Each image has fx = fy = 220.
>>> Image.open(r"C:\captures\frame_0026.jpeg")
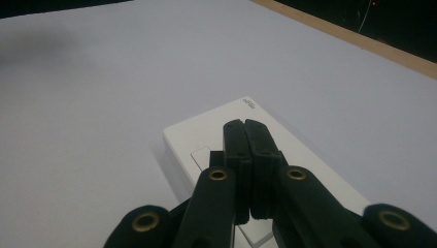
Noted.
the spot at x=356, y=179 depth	7 inches.
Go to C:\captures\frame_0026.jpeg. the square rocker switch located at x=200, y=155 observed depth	6 inches.
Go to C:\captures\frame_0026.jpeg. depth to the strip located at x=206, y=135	7 inches.
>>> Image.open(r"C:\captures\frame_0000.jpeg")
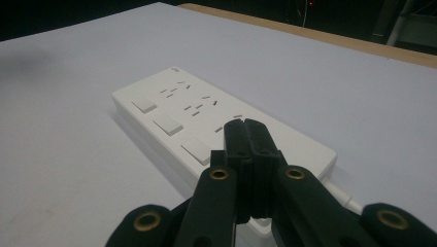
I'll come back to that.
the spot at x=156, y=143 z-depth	8 inches.
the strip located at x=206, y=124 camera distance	8 inches.
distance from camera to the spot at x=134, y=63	14 inches.
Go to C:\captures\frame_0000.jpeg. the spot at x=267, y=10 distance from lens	65 inches.
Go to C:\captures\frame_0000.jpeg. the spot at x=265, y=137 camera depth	4 inches.
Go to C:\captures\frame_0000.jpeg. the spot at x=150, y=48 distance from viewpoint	16 inches.
